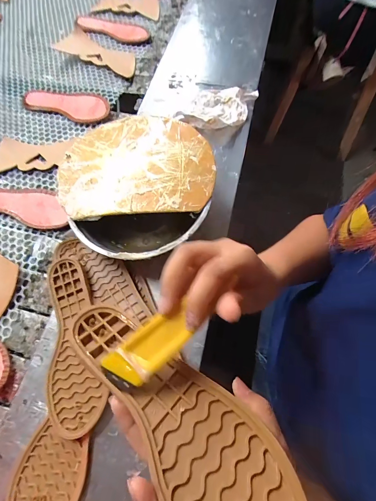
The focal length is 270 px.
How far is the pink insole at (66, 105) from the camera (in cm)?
61.2
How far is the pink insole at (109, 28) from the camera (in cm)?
74.9
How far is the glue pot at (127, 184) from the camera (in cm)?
44.8
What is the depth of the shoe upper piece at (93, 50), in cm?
69.1
